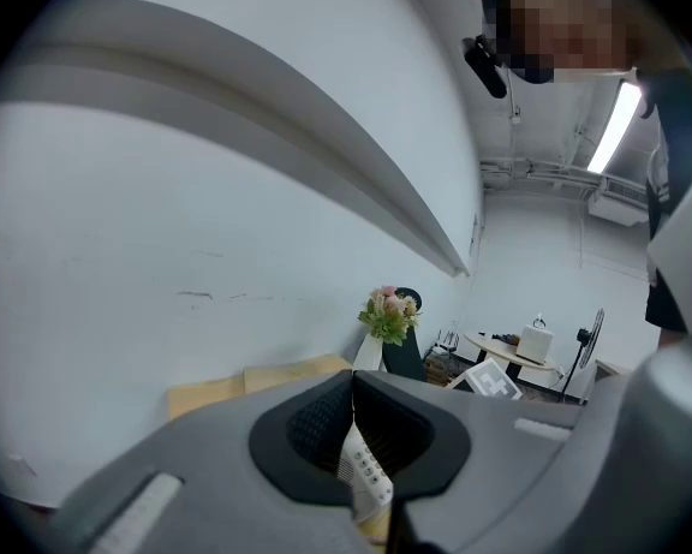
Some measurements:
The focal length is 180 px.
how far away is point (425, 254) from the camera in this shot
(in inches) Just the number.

52.7

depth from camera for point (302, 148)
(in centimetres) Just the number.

47.1

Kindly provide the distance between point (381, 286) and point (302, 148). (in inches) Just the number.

28.3

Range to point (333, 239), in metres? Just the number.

0.642

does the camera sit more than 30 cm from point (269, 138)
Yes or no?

yes

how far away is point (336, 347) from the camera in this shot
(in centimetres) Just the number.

78.2

